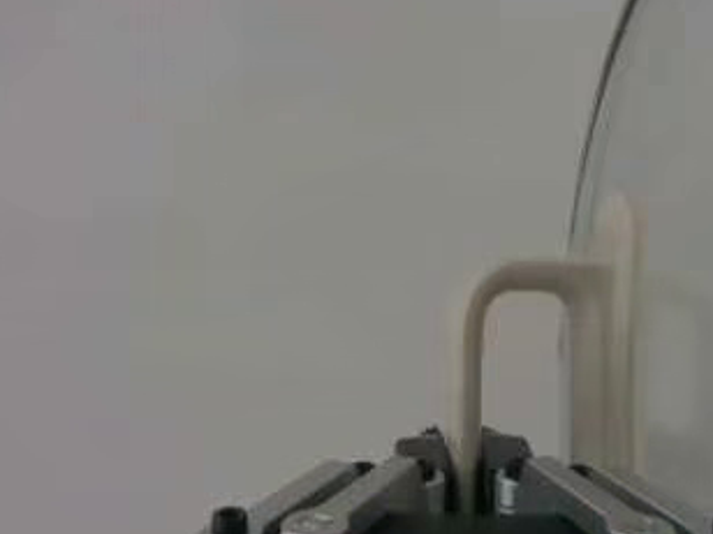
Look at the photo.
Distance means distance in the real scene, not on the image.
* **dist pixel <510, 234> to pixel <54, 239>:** 37 centimetres
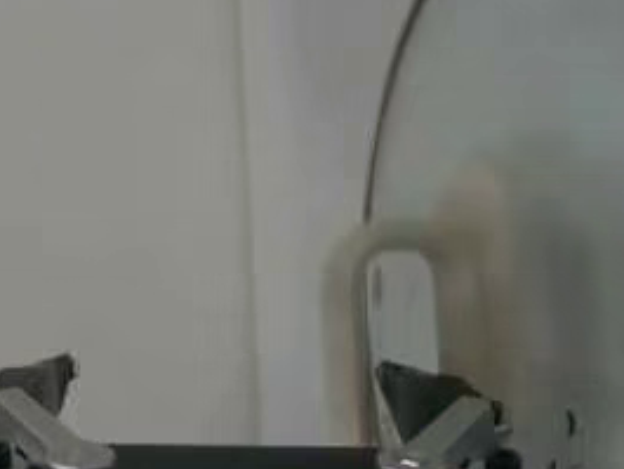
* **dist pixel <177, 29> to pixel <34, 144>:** 14 centimetres
